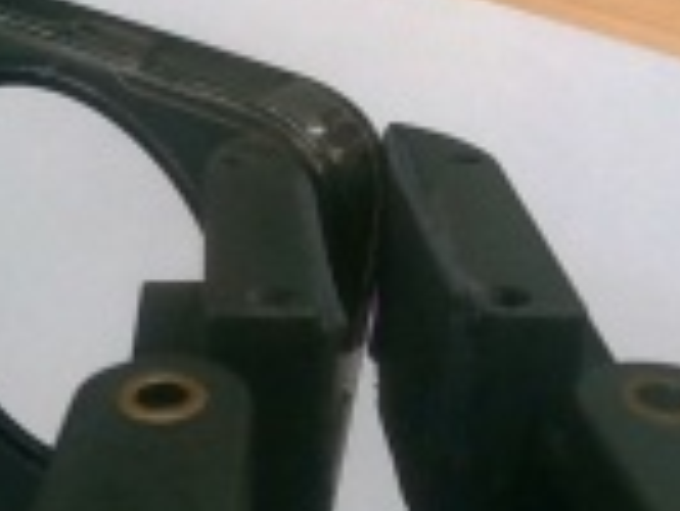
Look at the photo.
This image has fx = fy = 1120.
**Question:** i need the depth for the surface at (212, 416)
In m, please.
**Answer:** 0.068 metres from the camera.

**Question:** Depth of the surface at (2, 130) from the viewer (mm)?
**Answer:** The camera is 492 millimetres from the surface at (2, 130).

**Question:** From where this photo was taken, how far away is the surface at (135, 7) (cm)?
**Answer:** Roughly 54.9 centimetres.

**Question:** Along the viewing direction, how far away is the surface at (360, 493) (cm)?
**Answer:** Looks like 35.0 centimetres.

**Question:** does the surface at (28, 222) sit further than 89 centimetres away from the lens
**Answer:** no

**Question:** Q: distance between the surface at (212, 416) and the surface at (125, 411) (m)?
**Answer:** About 0.005 metres apart.

